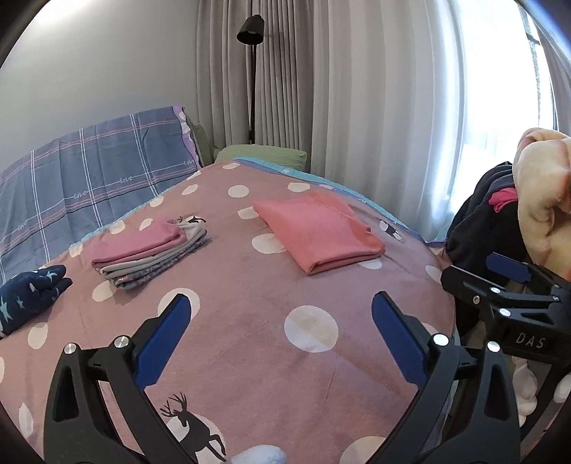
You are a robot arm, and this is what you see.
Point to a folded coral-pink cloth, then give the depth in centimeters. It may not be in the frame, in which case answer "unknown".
(317, 230), 38.9 centimetres
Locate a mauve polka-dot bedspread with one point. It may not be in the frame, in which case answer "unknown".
(271, 285)
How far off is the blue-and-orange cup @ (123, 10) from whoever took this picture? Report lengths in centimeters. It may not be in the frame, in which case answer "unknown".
unknown
